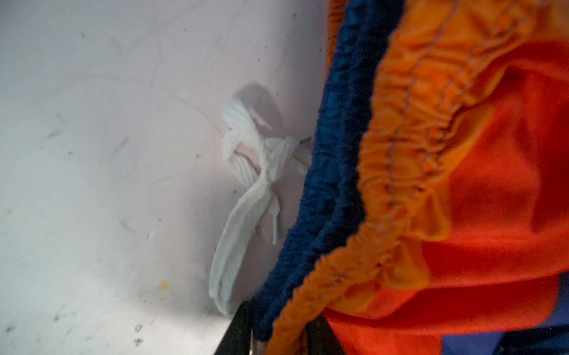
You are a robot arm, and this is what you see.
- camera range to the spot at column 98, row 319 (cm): 8.0
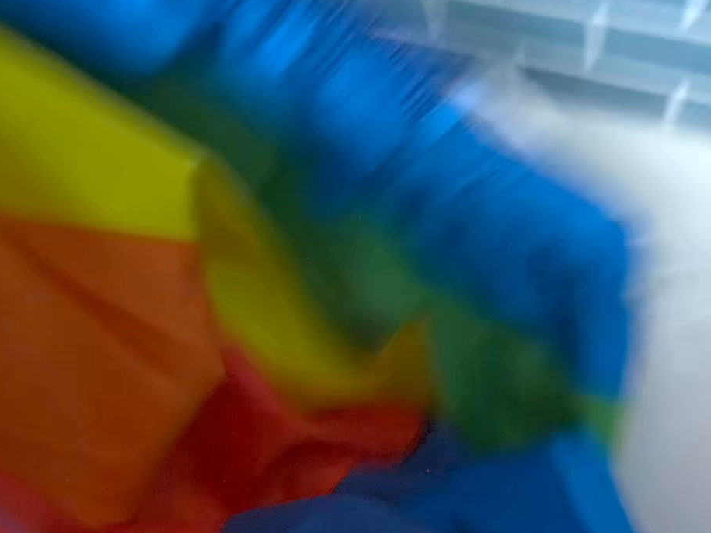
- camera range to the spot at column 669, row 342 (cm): 24.9
